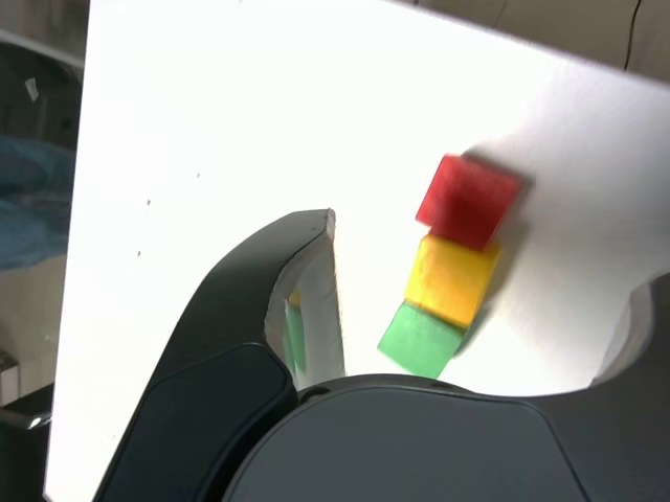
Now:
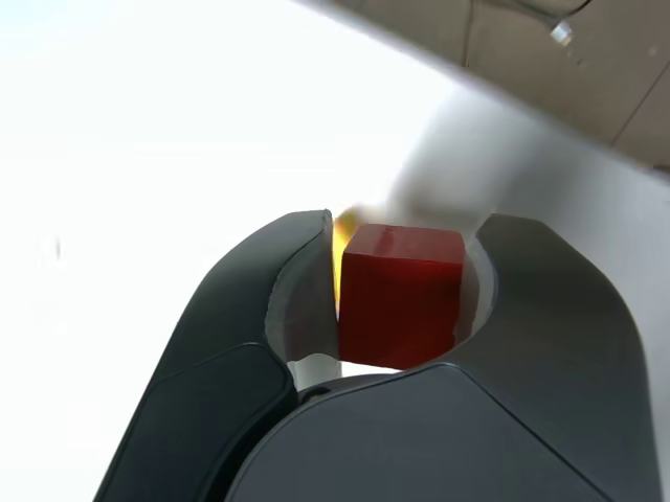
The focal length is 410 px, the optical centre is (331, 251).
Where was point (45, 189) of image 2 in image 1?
[223, 217]
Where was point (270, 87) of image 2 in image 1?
[417, 116]
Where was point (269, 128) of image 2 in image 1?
[415, 154]
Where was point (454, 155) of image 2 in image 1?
[619, 170]
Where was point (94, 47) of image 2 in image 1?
[266, 97]
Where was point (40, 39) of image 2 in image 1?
[226, 96]
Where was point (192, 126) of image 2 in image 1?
[344, 157]
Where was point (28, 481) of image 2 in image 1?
hidden
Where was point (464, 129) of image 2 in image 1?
[631, 141]
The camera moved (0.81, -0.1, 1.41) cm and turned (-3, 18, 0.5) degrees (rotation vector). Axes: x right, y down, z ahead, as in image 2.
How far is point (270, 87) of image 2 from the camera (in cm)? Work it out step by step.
Same point in image 1: (417, 116)
Lens distortion: small
With the camera's turn undone = (417, 116) rotated by (3, -18, -0.5) degrees = (286, 94)
Disparity in x = 286 - 270 = 16 px
Pixels from centre = 286 - 331 = -45 px
Depth = (focal length · move right - pixels from centre · move ahead) / disparity = (410 · 0.81 - (-45) · 1.41) / 16 = (332.1 - (-63.45)) / 16 = 395.55 / 16 = 24.7 cm
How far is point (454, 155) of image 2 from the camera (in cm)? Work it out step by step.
Same point in image 1: (619, 170)
Lens distortion: small
With the camera's turn undone = (619, 170) rotated by (3, -18, -0.5) degrees = (458, 159)
Disparity in x = 458 - 454 = 4 px, too small to triangulate
Estimated depth ≈ 22.6 cm
